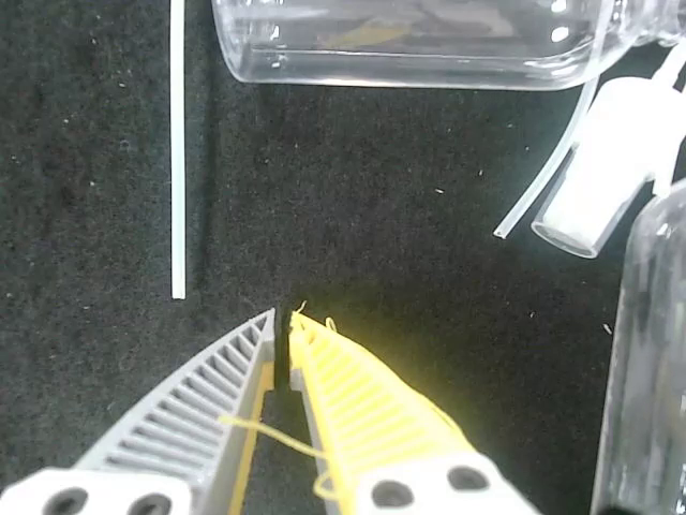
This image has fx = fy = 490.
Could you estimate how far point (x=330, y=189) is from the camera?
0.142 m
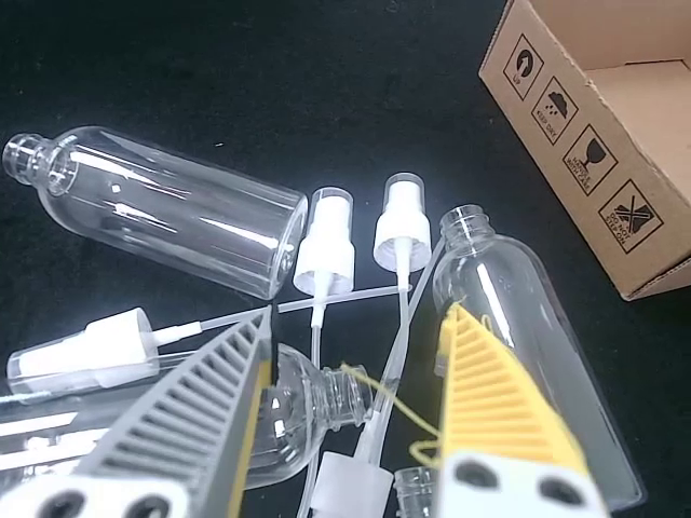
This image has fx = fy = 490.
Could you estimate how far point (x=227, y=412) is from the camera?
0.091 m
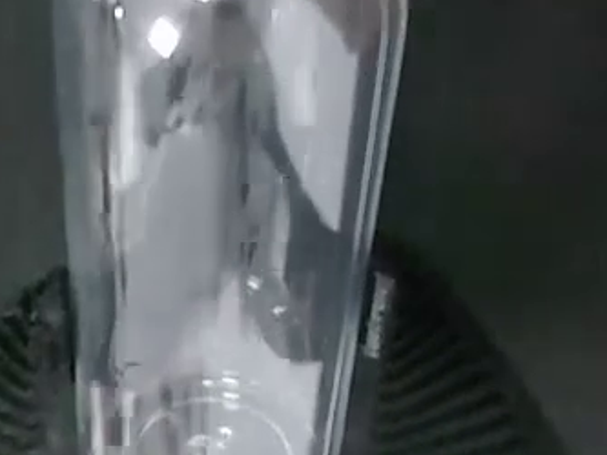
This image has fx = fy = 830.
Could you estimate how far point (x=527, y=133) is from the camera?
0.119 m
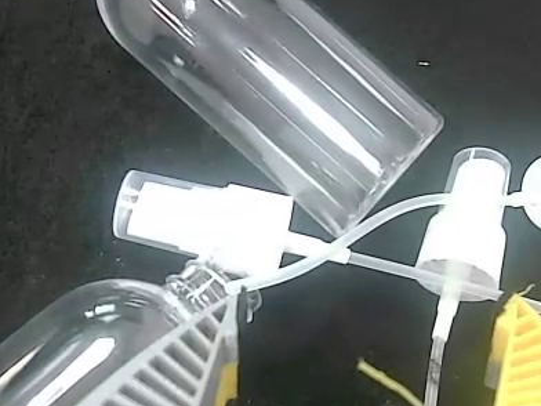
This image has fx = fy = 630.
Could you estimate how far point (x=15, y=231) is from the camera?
0.169 m
